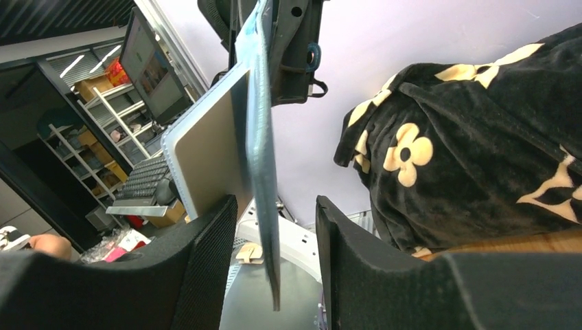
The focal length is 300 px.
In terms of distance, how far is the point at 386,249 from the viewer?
0.264 feet

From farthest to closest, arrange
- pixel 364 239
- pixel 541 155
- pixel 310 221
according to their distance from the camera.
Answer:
pixel 310 221 > pixel 541 155 > pixel 364 239

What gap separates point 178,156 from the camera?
0.095 metres

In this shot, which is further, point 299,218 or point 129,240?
point 129,240

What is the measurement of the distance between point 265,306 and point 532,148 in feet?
2.025

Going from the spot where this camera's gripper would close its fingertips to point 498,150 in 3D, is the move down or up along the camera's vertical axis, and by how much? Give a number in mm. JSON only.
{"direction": "up", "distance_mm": 39}

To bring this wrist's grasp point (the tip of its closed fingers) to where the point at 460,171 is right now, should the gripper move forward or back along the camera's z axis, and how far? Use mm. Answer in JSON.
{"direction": "forward", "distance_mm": 317}

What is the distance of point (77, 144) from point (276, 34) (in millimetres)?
4912

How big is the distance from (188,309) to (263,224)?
0.054m

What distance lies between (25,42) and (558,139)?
4.813 metres

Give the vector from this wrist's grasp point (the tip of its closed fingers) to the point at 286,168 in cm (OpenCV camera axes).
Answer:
(0.1, -0.4, 66.8)

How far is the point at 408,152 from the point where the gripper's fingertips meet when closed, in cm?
43.4

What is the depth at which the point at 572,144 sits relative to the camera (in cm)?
39.4

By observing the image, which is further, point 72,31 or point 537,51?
point 72,31

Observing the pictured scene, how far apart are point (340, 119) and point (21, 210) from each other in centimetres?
403.1

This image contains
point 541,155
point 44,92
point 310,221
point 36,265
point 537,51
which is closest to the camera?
point 36,265

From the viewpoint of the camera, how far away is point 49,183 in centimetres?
380.5

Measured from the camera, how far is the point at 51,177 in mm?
3850

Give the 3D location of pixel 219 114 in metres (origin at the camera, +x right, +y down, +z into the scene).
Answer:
(-0.026, -0.018, 0.111)

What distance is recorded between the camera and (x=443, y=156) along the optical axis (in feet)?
1.570

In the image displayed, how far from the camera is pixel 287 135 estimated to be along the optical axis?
761 millimetres

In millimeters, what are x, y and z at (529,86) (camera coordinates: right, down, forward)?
(350, -110, 423)

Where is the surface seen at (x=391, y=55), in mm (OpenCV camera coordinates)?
(209, -218, 594)

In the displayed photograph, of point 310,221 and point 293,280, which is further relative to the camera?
point 310,221

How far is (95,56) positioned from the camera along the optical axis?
4.142m

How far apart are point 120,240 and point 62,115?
6.812 feet

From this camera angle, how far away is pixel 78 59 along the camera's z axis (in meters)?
3.958
